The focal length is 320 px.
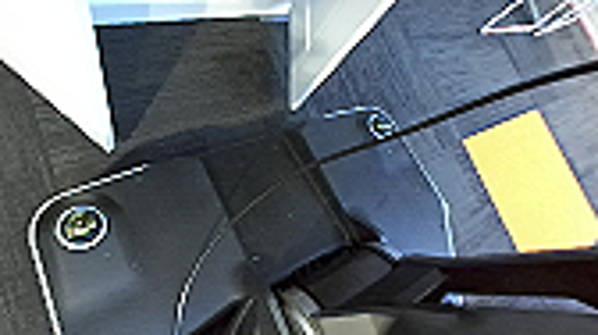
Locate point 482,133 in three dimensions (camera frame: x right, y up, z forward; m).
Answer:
(0.756, 0.171, 1.283)

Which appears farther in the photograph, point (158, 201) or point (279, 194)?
point (279, 194)

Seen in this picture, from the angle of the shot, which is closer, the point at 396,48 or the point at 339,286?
the point at 339,286

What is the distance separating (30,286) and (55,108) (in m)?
0.345

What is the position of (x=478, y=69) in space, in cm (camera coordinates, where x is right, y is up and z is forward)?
(81.8, 47.4, 141.4)

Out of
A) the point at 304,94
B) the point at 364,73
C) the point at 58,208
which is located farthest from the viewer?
the point at 364,73

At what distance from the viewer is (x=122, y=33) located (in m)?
0.761

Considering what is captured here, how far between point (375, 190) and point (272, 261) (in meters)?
0.237

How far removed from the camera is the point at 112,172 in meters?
0.662

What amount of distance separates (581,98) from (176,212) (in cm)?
225.4

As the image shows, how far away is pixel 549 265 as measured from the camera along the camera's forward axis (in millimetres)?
245

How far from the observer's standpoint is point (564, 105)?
1649 millimetres

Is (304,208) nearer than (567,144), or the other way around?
(304,208)

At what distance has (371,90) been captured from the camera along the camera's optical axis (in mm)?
1091

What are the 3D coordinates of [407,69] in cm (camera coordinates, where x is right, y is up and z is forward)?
(42.5, 40.2, 120.3)

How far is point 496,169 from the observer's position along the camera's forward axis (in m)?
1.245

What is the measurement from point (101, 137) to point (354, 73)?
0.796 m

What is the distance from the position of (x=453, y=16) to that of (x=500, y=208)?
0.897 metres

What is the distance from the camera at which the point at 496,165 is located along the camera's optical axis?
4.107 feet

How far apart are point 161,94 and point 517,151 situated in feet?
4.574

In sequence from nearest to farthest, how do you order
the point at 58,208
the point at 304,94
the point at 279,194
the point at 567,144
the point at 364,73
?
the point at 58,208 → the point at 279,194 → the point at 304,94 → the point at 364,73 → the point at 567,144

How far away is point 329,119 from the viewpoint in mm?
629

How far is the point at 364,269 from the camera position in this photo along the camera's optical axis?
42.5cm
